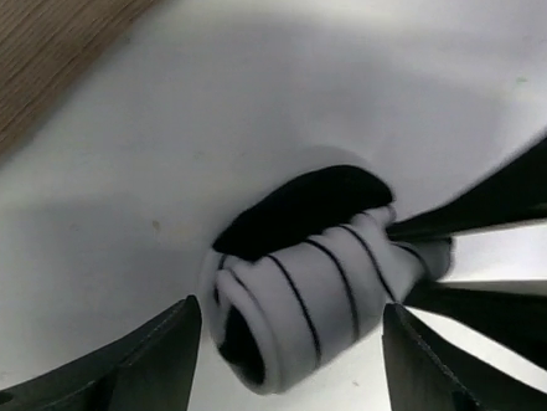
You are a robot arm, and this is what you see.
Along the camera's viewing axis, the tan fabric at (x=11, y=26) is 10.7 cm out.
Taken left-right from the claw, the tan fabric at (x=11, y=26) is located 6.1 cm left.
